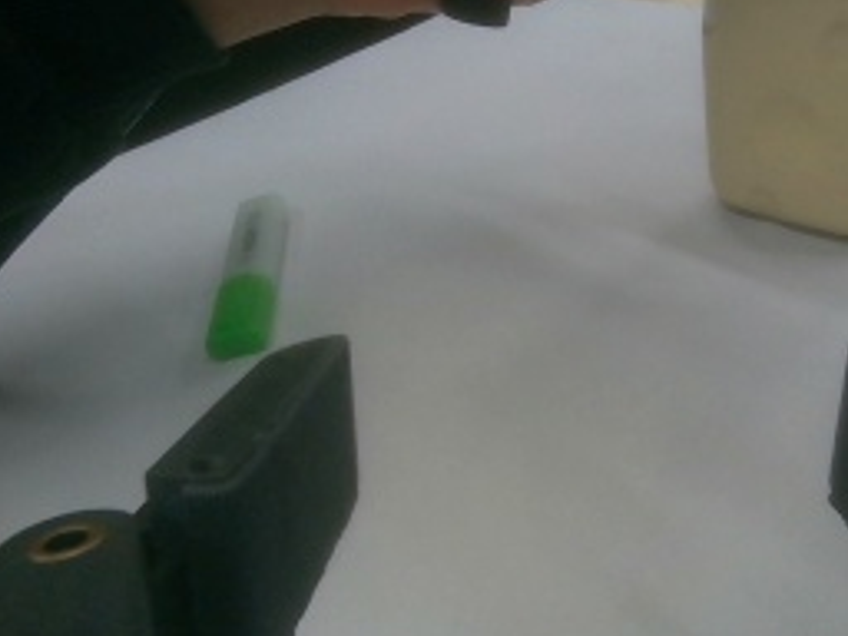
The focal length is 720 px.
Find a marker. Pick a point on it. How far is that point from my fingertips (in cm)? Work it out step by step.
Where the fingertips would meet: pixel (585, 373), depth: about 11.2 cm
Marker: pixel (243, 306), depth: about 30.0 cm
Ahead = object depth - fingertip depth = 30.0 - 11.2 = 18.8 cm
Right of the fingertips: about -12.8 cm
Down from the fingertips: about -1.7 cm
Distance = sqrt(ahead^2 + right^2 + down^2) = sqrt(18.8^2 + (-12.8)^2 + (-1.7)^2) = 22.8 cm
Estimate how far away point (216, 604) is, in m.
0.068
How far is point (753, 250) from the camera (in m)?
0.288
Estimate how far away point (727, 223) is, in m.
0.304
